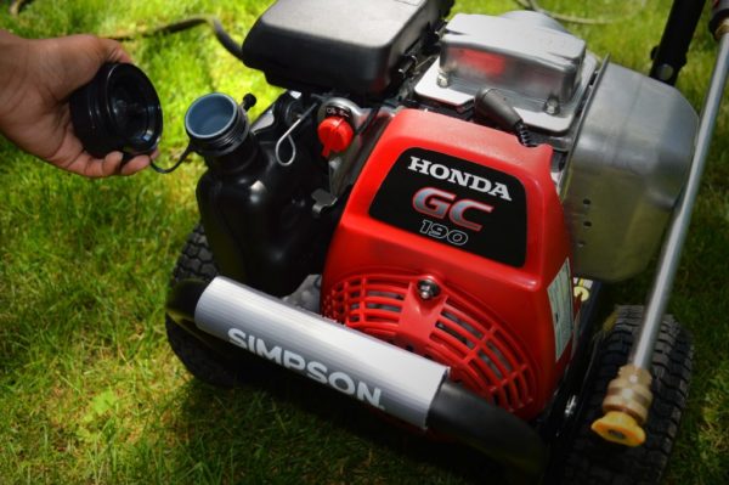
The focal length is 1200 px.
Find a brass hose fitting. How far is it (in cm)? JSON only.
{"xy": [626, 407], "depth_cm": 91.6}
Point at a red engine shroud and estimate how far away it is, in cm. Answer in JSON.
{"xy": [468, 277], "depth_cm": 105.8}
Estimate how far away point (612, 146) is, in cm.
103.3
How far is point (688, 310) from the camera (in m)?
1.468
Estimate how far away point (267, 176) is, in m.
1.113
